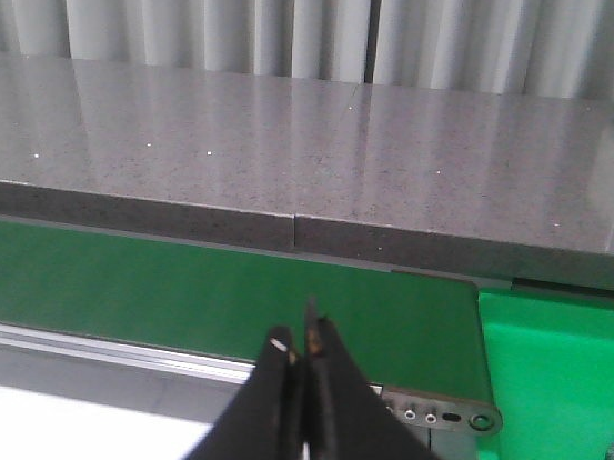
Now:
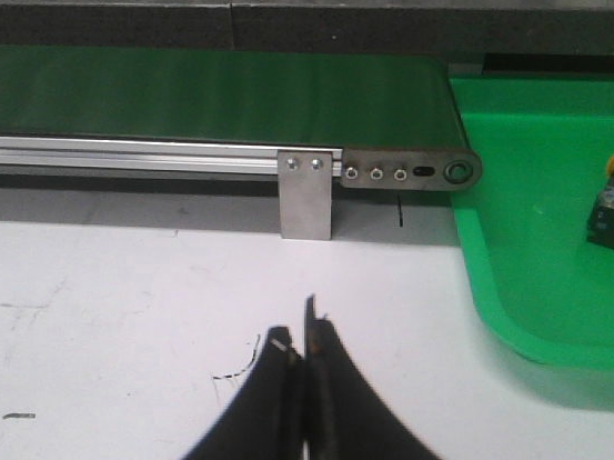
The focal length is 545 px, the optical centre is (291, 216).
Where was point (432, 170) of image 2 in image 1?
[459, 417]
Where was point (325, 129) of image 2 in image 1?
[368, 362]
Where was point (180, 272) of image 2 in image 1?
out of view
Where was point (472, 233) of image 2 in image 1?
out of view
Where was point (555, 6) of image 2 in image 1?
[577, 246]
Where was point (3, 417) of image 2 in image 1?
out of view
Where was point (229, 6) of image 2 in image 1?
[293, 216]
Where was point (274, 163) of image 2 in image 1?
hidden
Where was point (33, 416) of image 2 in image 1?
out of view
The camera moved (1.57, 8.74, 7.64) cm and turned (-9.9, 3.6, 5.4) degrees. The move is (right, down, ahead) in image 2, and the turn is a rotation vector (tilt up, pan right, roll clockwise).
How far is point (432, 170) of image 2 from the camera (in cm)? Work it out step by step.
In image 1: (459, 417)
Lens distortion: small
With the camera's turn undone = (459, 417) rotated by (9.9, -3.6, -5.4) degrees = (428, 299)
Disparity in y = 299 - 170 = 129 px
Pixels from centre = 299 - 216 = 83 px
Depth = (focal length * move down - pixels from centre * move ahead) / disparity = (545 * 8.74 - 83 * 7.64) / 129 = (4763.3 - 634.12) / 129 = 4129.18 / 129 = 32.0 cm
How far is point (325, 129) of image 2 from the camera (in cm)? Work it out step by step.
In image 1: (368, 362)
Lens distortion: small
With the camera's turn undone = (368, 362) rotated by (9.9, -3.6, -5.4) degrees = (340, 258)
Disparity in y = 258 - 129 = 129 px
Pixels from centre = 258 - 216 = 42 px
Depth = (focal length * move down - pixels from centre * move ahead) / disparity = (545 * 8.74 - 42 * 7.64) / 129 = (4763.3 - 320.88) / 129 = 4442.42 / 129 = 34.4 cm
